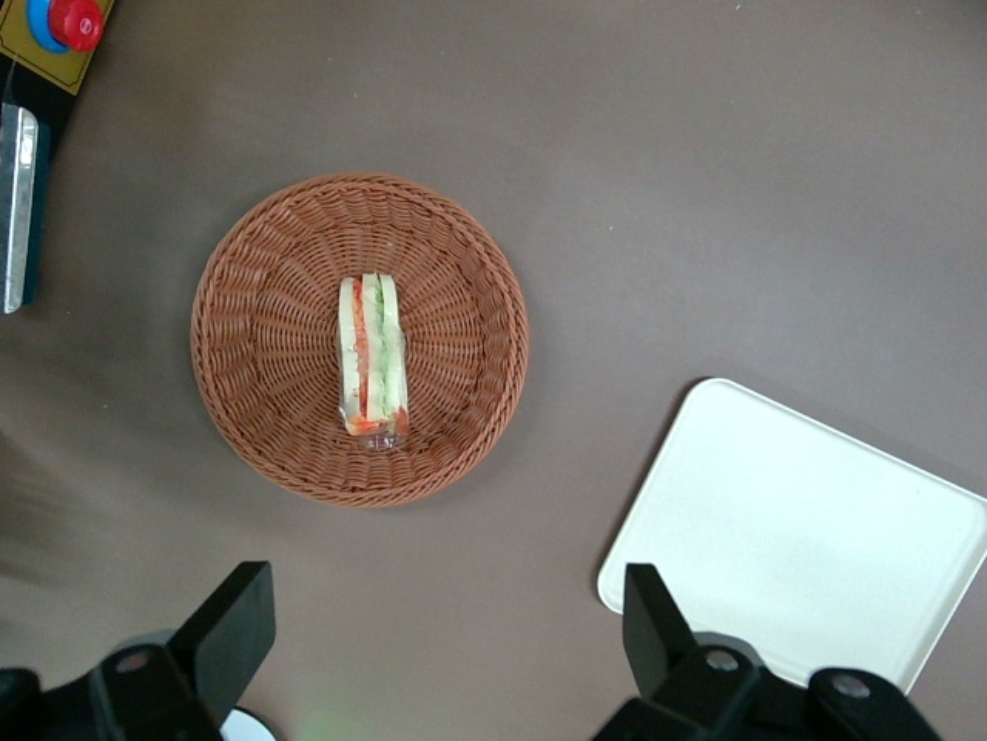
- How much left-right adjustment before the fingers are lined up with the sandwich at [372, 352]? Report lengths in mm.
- left by 90 mm
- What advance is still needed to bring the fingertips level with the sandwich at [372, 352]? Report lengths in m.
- about 0.342 m
